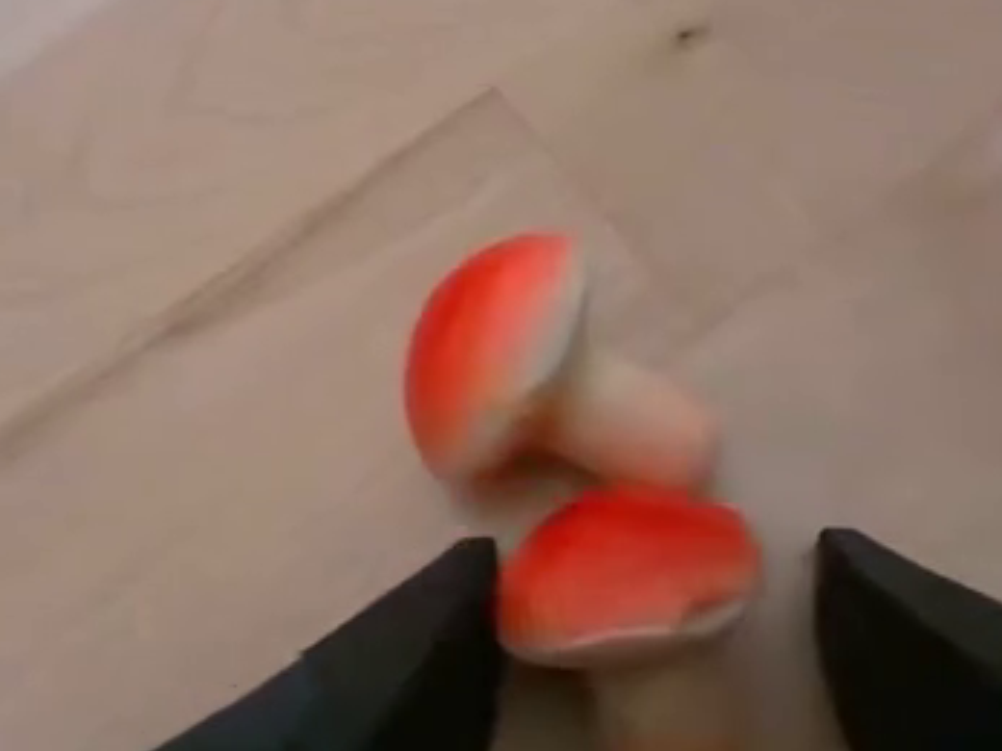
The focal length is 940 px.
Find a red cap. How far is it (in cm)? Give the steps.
Position in the image: (506, 307)
Edges: (428, 466), (543, 236)
Apparent span = √((543 − 428)² + (466 − 236)²) = 257 px
Real span ≈ 2.6 cm
Depth = focal length × real span / apparent span = 940 × 2.6 / 257 = 9.5 cm
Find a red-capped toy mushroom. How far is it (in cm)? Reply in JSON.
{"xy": [633, 570], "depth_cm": 8.8}
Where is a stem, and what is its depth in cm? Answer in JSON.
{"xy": [659, 700], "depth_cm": 9.5}
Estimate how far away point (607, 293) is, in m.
0.117
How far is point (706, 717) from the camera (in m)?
0.099
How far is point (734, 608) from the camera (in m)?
0.091
